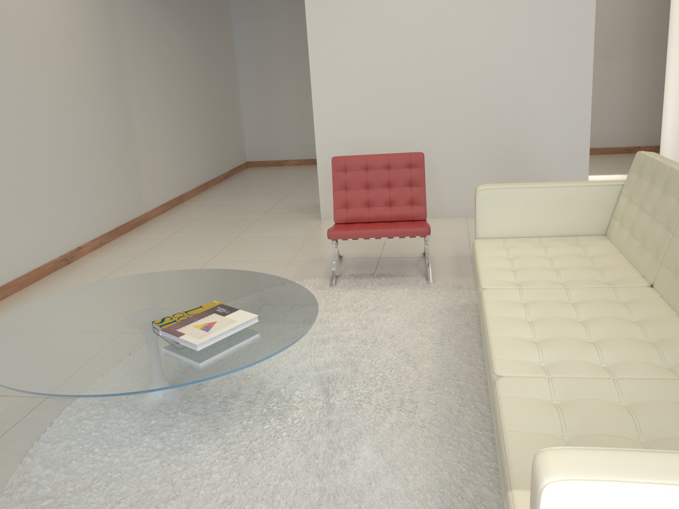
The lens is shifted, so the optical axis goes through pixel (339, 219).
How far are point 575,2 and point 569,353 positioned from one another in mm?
3880

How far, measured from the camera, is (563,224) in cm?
333

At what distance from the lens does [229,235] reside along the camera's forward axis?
5.51 m

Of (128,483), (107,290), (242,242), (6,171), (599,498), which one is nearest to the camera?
(599,498)

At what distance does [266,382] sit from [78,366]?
883 millimetres

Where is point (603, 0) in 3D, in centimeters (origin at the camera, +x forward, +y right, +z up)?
(796, 358, 298)

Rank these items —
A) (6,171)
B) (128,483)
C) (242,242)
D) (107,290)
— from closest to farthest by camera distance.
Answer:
(128,483), (107,290), (6,171), (242,242)

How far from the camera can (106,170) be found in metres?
5.55

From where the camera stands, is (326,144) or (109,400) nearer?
(109,400)

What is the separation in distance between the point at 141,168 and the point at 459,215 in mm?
3319

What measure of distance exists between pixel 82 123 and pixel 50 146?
51 cm

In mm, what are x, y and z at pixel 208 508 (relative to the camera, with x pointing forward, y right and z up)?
(2039, -455, -1004)

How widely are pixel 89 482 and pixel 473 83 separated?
14.2 feet

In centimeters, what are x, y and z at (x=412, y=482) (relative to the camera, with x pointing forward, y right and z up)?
(209, 26, -94)

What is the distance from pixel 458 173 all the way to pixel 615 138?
4127 millimetres

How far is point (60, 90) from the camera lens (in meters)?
4.91

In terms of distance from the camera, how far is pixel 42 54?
4.70m

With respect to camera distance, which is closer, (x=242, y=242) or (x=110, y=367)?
(x=110, y=367)

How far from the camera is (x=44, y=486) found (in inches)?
86.7

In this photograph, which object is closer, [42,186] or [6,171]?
[6,171]

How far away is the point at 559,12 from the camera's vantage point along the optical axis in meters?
4.98

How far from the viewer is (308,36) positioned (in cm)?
540

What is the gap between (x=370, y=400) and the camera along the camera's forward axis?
8.60ft
